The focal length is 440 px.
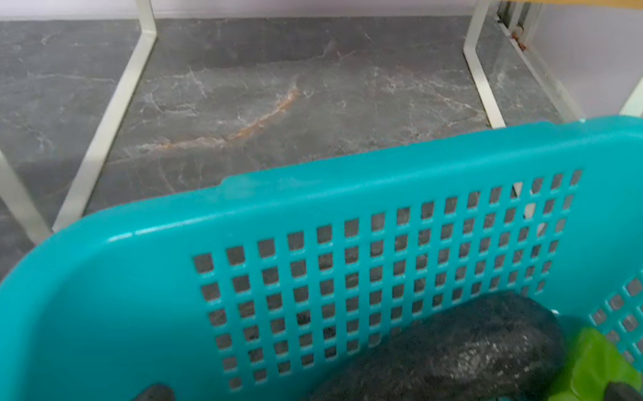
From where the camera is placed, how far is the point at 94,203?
0.287m

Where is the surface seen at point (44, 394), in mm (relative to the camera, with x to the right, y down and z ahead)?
(-74, 49, 137)

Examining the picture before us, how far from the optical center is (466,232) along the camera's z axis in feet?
0.600

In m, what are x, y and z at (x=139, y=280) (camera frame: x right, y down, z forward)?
(-0.057, 0.023, 0.154)

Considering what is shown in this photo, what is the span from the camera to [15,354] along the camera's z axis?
129mm

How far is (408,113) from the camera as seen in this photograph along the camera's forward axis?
338mm

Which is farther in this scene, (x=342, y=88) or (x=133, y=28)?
(x=133, y=28)

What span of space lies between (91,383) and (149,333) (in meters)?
0.020

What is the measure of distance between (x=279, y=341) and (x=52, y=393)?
0.081m

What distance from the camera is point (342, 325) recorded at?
196mm

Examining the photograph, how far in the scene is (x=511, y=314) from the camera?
191mm

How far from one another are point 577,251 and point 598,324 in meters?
0.041

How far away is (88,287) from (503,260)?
0.163 m

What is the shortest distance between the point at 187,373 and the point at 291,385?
0.049 metres

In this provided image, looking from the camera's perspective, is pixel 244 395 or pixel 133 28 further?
pixel 133 28

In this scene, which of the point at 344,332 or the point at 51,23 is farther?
the point at 51,23

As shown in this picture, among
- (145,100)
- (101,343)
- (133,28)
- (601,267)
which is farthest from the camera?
(133,28)

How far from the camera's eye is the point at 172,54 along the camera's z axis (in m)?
0.376

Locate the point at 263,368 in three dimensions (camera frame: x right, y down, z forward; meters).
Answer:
(-0.022, 0.066, 0.199)

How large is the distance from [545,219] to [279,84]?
0.778 feet

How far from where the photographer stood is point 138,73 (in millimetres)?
359

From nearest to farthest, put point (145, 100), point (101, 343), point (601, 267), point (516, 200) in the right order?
point (101, 343)
point (516, 200)
point (601, 267)
point (145, 100)

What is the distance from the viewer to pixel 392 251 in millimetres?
178
